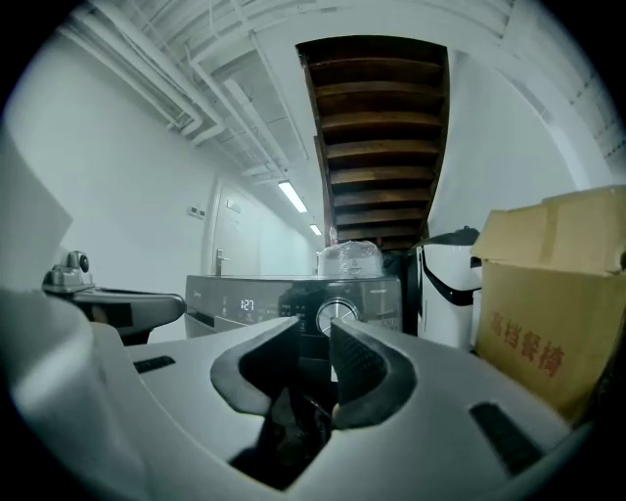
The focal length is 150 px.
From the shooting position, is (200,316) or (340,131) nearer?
(200,316)

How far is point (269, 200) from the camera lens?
279.2 cm

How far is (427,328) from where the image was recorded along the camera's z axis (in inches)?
33.25

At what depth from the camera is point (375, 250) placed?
1.075m

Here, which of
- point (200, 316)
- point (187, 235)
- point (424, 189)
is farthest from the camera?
point (424, 189)

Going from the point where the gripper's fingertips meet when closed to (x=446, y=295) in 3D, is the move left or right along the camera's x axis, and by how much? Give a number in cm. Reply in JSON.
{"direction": "right", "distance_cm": 86.4}

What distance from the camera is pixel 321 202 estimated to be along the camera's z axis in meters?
3.270

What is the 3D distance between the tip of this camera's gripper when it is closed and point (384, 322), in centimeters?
15.9

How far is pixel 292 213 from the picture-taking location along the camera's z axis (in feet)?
12.184

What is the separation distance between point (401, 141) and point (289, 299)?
1652 millimetres

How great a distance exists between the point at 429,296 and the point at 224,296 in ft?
4.008

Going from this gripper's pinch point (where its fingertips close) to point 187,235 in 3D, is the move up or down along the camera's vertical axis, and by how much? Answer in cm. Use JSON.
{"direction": "up", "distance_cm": 18.5}

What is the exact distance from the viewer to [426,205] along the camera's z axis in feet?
4.871

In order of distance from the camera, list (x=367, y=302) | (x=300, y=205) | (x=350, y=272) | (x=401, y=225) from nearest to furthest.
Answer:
(x=367, y=302) < (x=350, y=272) < (x=401, y=225) < (x=300, y=205)

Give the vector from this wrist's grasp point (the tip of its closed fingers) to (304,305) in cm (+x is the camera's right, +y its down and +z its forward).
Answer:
(-0.8, 4.1, 12.6)

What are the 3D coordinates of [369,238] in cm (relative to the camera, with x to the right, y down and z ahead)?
(76.5, -14.5, 197.1)

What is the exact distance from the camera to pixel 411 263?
1178 mm

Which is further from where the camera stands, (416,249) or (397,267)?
(397,267)

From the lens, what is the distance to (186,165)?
1.121 meters

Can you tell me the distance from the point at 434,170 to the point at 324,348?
6.149ft

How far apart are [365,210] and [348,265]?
1.010m

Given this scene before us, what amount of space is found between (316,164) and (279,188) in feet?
3.545

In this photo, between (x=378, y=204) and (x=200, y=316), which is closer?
(x=200, y=316)

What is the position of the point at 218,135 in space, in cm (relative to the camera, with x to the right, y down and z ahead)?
(-118.6, -140.9, 137.7)

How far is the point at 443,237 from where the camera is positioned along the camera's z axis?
843 millimetres

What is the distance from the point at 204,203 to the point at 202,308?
1583mm

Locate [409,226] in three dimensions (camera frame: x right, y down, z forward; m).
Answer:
(1.332, -0.310, 1.845)
